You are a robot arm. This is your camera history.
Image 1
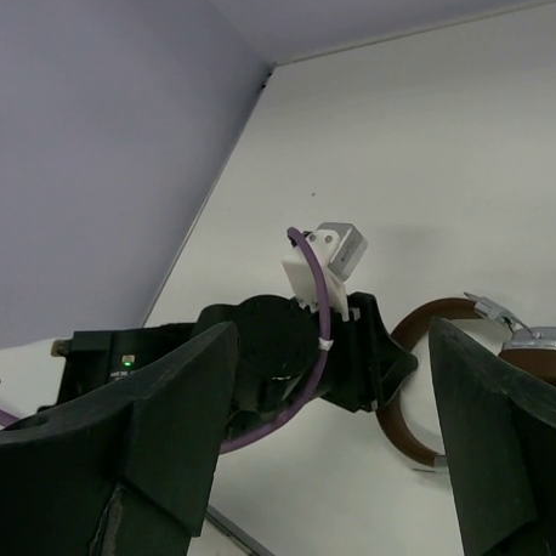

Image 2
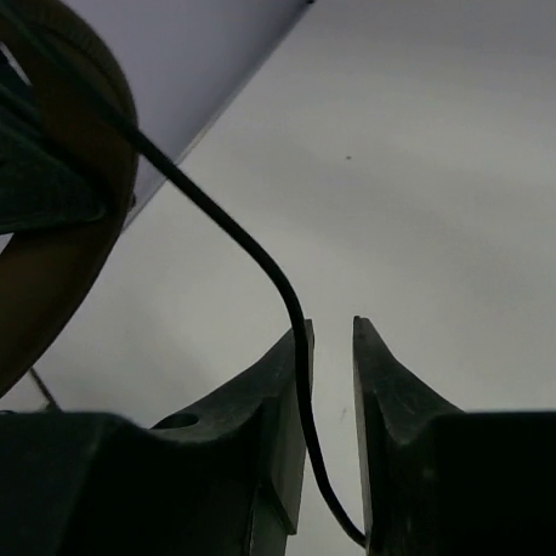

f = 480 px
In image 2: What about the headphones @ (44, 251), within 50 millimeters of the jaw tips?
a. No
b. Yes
a. No

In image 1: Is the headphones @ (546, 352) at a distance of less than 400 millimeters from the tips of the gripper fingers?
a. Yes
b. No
a. Yes

